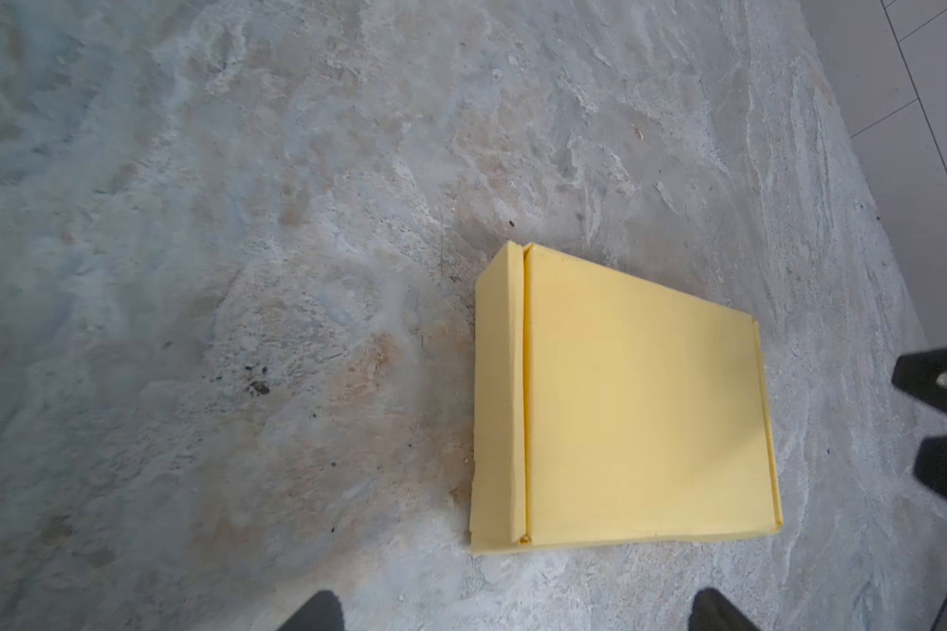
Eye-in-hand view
- Teleop check — nudging the hand 60 mm forward, would it still be short of the box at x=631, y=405? Yes or no?
- yes
- How far should you strafe to line up with the box?
- 49 mm right
